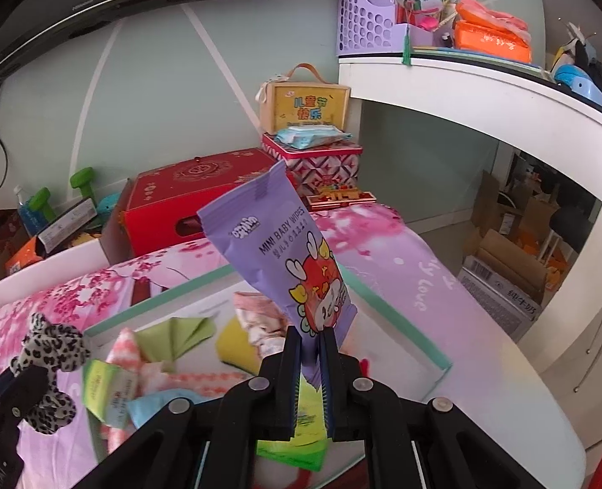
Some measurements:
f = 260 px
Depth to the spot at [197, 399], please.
In this image, the depth of the spot at [197, 399] is roughly 0.143 meters.
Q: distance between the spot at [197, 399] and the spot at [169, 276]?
The spot at [169, 276] lies at a distance from the spot at [197, 399] of about 0.205 meters.
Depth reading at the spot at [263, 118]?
In camera coordinates, the spot at [263, 118] has a depth of 0.605 meters.
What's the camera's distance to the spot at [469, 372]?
The spot at [469, 372] appears at a camera distance of 0.193 meters.
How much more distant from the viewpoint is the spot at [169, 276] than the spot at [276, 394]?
Along the optical axis, the spot at [169, 276] is offset behind the spot at [276, 394] by 0.240 meters.
